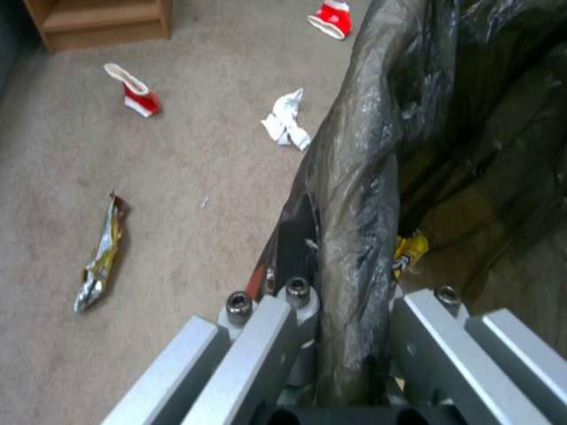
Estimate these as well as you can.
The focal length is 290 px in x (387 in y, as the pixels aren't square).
Query: How far is the dark bag liner @ 354,195 from me, looking through this camera?
A) 0.109 metres
B) 0.157 metres
C) 0.076 metres
D) 0.053 metres
Result: A) 0.109 metres
Query: Quick check: how far is pixel 266,21 from the dark bag liner @ 354,195?
A) 1.106 metres
B) 1.863 metres
C) 0.657 metres
Result: A) 1.106 metres
Query: Tell me how far it is between pixel 114,81 and pixel 74,45.
A) 0.234 metres
B) 0.124 metres
Result: A) 0.234 metres
